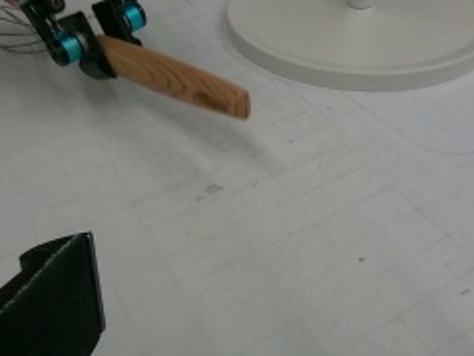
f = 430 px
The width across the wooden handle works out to 1.6 centimetres.
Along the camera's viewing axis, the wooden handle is 23.7 centimetres out.
